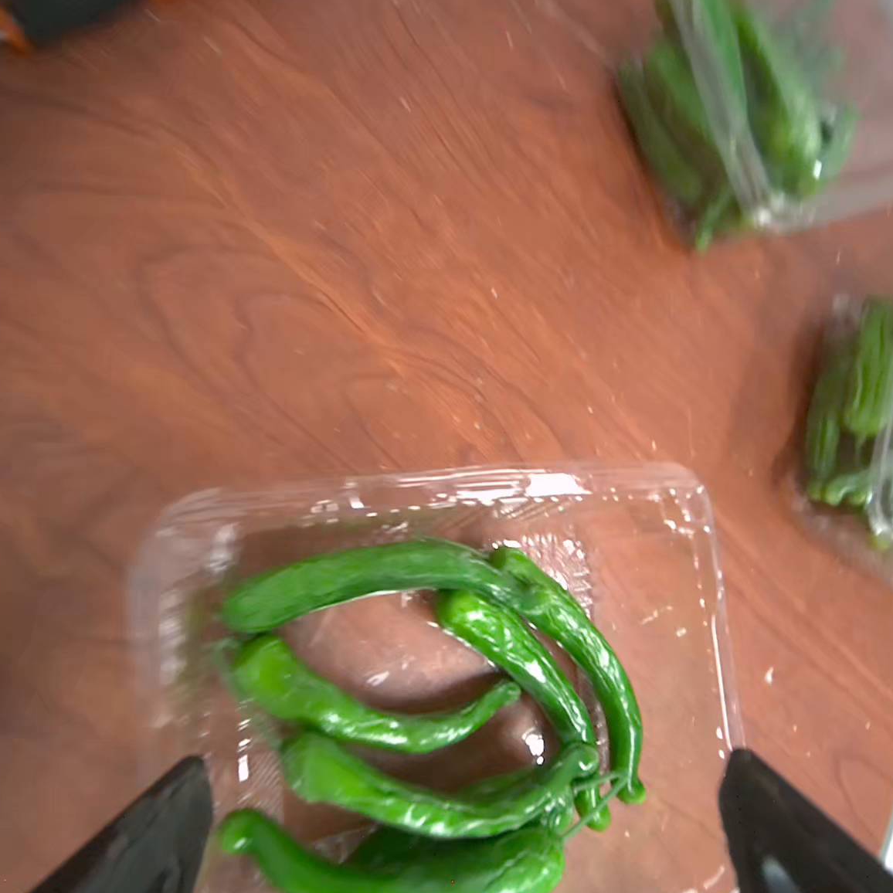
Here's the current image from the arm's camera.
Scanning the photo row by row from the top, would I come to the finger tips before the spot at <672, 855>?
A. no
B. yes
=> B
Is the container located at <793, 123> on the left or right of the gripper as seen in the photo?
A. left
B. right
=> B
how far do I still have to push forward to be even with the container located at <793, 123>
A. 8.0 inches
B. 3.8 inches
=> A
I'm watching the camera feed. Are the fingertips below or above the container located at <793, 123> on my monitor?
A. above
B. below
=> B
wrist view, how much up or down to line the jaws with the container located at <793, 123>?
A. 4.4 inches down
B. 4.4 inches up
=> B
